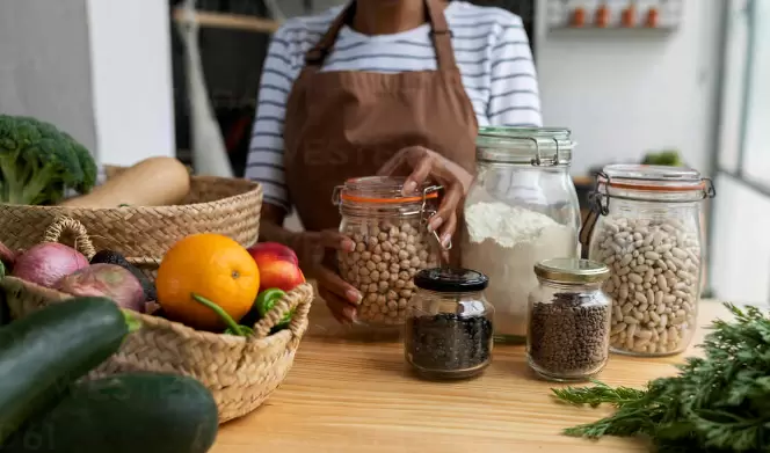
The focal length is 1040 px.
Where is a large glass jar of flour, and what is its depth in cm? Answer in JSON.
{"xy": [520, 216], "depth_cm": 103.7}
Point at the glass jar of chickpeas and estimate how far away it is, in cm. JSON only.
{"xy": [385, 245], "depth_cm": 103.3}
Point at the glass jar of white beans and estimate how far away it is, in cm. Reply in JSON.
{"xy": [651, 253], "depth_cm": 97.5}
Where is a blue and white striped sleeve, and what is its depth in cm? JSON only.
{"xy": [273, 121], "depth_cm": 143.4}
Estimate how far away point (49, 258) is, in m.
0.904
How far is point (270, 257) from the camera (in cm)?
94.9
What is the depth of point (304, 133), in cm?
136.1
